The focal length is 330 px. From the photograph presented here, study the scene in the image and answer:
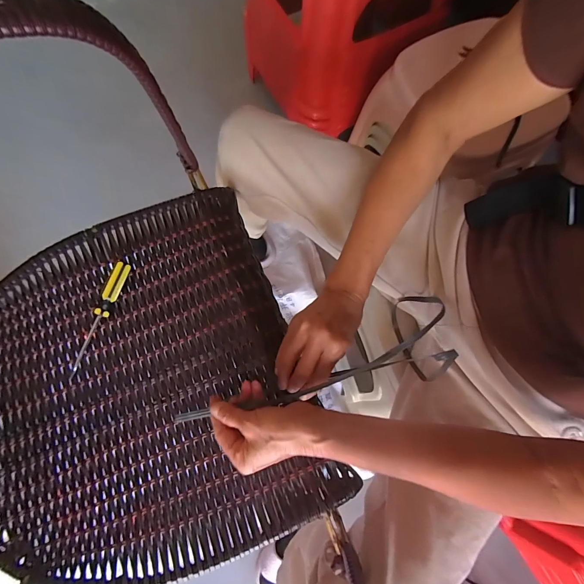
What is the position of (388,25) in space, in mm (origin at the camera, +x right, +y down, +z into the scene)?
(210, -583, 748)

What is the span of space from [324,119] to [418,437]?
0.784 metres

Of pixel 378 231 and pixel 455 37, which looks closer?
pixel 378 231

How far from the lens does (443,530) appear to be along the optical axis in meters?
0.332

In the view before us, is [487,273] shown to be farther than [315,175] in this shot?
No

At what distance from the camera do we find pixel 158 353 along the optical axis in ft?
1.234

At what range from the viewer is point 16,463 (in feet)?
1.109

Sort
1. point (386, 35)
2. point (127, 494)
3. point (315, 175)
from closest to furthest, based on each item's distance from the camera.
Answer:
point (127, 494) → point (315, 175) → point (386, 35)

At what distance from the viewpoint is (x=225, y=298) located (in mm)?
398

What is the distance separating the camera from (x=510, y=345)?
347mm

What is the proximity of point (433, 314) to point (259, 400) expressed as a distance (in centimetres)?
25.7

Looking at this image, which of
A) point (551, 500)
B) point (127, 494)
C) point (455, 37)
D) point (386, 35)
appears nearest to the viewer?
point (551, 500)

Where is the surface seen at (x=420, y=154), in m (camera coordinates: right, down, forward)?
(0.128, -0.137, 0.338)

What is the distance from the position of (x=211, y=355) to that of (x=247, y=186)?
240 mm

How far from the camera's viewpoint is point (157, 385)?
367 mm

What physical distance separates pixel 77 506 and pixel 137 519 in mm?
68

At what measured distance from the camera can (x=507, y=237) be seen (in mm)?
344

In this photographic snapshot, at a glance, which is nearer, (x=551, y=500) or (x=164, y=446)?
(x=551, y=500)

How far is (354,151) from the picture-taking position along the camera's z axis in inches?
17.15

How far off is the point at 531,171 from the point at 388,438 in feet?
1.139

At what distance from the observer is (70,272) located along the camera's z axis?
0.390 metres

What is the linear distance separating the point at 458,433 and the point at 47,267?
0.484m

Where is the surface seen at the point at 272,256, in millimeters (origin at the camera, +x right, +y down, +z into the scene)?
(-53, -93, 865)
